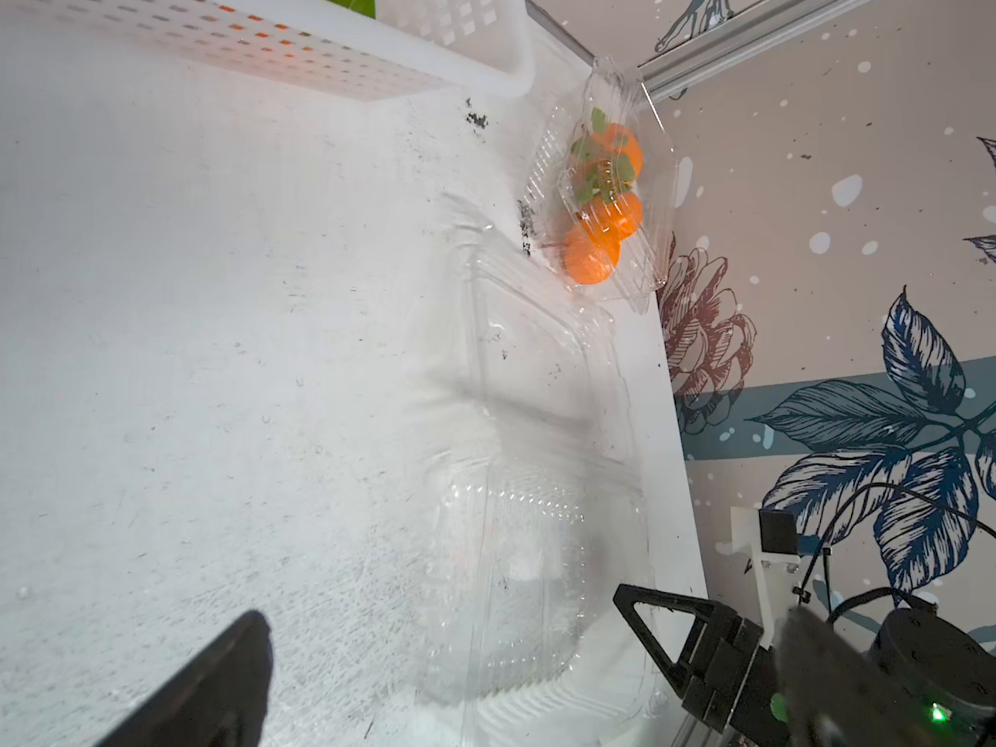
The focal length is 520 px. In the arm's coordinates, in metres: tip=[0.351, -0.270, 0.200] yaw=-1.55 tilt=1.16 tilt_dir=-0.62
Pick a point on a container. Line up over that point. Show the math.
Container: at (538, 670)
Spot straight below the gripper: (126, 588)
Gap right in the image ≈ 0.270 m
Gap up in the image ≈ -0.067 m
Image right, in the arm's axes = (cos(yaw), sin(yaw)) = (cos(-1.55), sin(-1.55)) = (0.021, -1.000)
Image up, in the arm's axes = (-sin(yaw), cos(yaw)) = (1.000, 0.021)
Move = gap right × image right + gap up × image up = 0.270 × (0.021, -1.000) + (-0.067) × (1.000, 0.021) = (-0.061, -0.271) m
New position = tip + move = (0.351, -0.270) + (-0.061, -0.271) = (0.290, -0.541) m
Length of the move = √((-0.061)² + (-0.271)²) = 0.278 m
Lined up already (within 0.02 m)? 0.278 ≥ 0.02, so no
